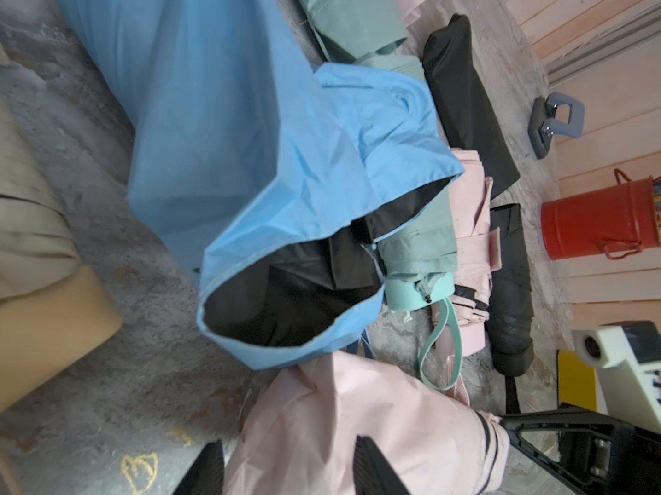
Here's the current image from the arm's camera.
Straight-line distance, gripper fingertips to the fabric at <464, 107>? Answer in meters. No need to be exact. Around 0.33 m to the fabric at <464, 107>.
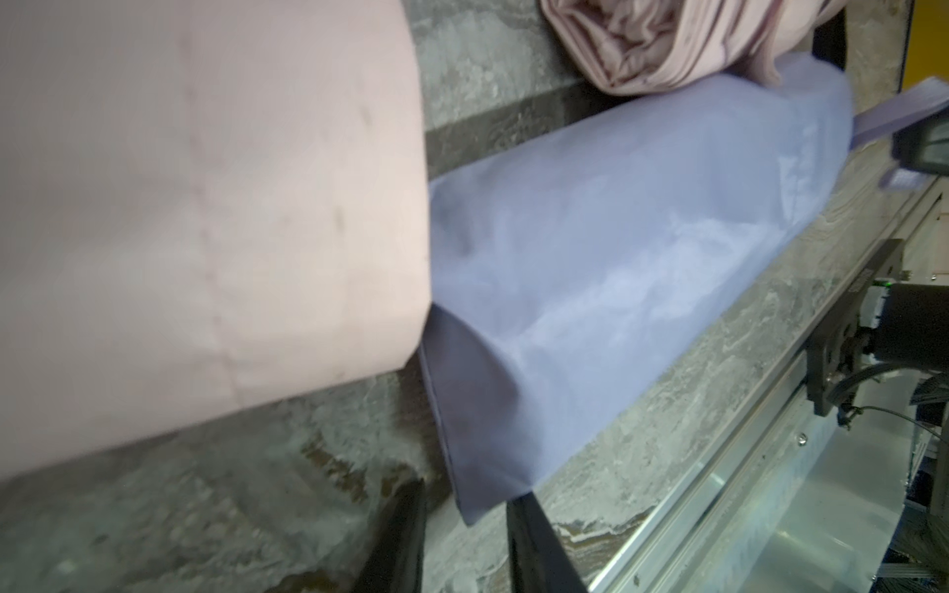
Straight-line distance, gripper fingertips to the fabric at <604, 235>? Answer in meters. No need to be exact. Around 0.07 m to the fabric at <604, 235>.
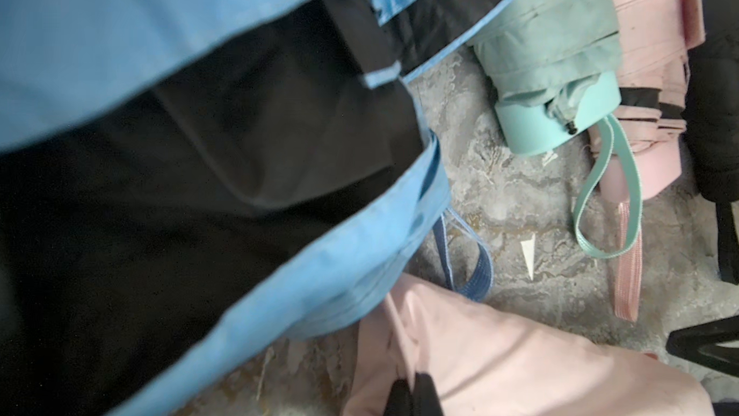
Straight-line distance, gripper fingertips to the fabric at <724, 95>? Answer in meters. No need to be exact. Around 0.25 m to the fabric at <724, 95>.
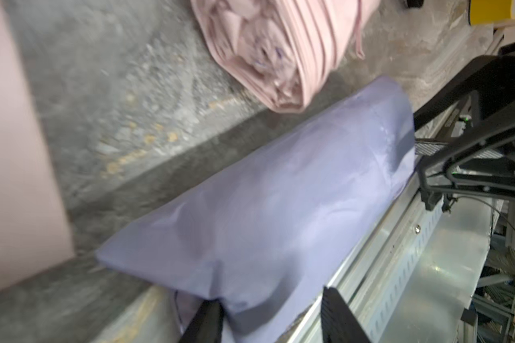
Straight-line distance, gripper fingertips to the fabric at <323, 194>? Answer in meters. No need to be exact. Around 0.04 m to the fabric at <323, 194>.
